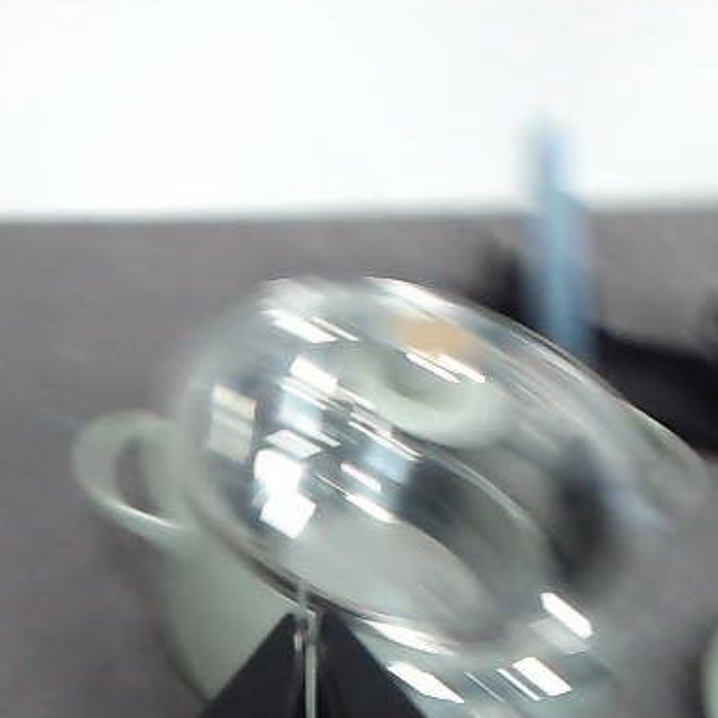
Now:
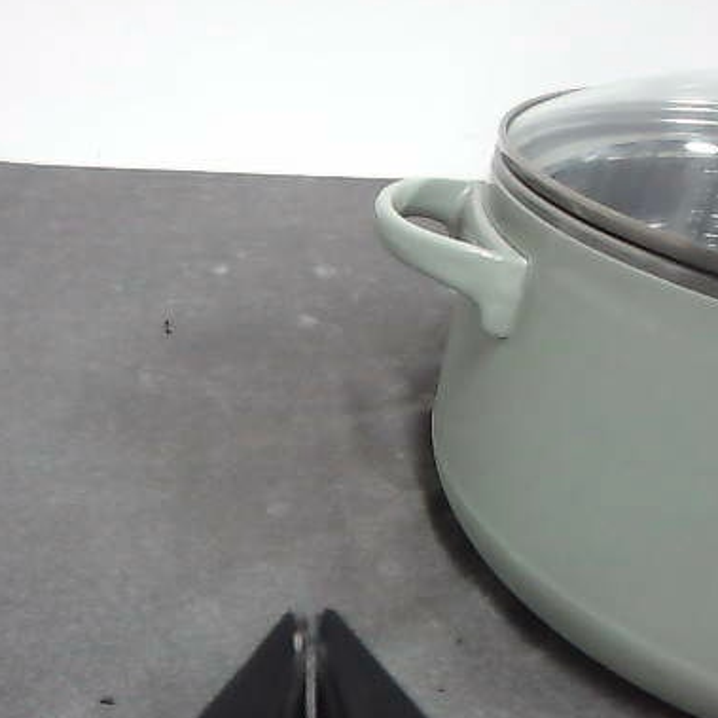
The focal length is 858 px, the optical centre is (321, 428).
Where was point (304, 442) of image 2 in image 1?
[73, 563]
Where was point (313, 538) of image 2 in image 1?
[82, 658]
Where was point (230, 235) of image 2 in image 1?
[0, 318]
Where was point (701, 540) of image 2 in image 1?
hidden
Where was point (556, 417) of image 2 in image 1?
[220, 621]
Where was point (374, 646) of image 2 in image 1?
out of view
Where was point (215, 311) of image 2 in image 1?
out of view
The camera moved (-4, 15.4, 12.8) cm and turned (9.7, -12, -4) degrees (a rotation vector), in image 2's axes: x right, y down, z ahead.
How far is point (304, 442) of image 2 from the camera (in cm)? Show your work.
Match in image 1: (73, 563)
Lens distortion: small
With the camera's turn undone = (73, 563) rotated by (-9.7, 12, 4) degrees = (240, 698)
Disparity in y = 698 - 442 = 256 px
Pixels from centre = 698 - 428 = 270 px
Depth = (focal length * move down - pixels from centre * move ahead) / disparity = (858 * 15.4 - 270 * 12.8) / 256 = (13213.2 - 3456) / 256 = 9757.2 / 256 = 38.1 cm
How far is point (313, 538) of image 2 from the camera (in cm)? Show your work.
Match in image 1: (82, 658)
Lens distortion: small
With the camera's turn undone = (82, 658) rotated by (-9.7, 12, 4) degrees = (239, 799)
Disparity in y = 799 - 538 = 261 px
Pixels from centre = 799 - 428 = 371 px
Depth = (focal length * move down - pixels from centre * move ahead) / disparity = (858 * 15.4 - 371 * 12.8) / 261 = (13213.2 - 4748.8) / 261 = 8464.4 / 261 = 32.4 cm
